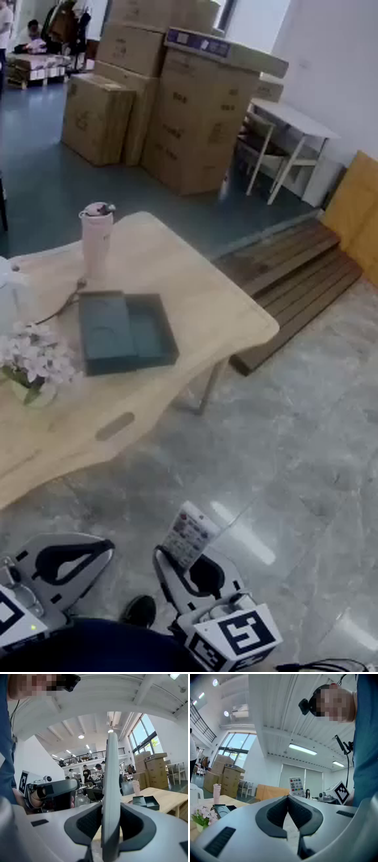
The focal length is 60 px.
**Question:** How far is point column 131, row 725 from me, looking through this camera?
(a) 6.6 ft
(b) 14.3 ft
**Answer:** b

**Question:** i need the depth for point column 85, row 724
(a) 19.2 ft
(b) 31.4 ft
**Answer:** a

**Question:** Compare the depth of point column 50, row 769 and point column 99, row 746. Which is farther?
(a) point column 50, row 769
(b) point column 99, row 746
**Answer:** b

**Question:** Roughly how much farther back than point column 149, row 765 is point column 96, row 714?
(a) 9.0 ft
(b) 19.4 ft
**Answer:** a

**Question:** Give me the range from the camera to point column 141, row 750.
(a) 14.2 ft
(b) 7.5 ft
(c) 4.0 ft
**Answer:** a

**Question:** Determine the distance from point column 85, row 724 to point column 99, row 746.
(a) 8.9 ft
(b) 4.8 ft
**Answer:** a

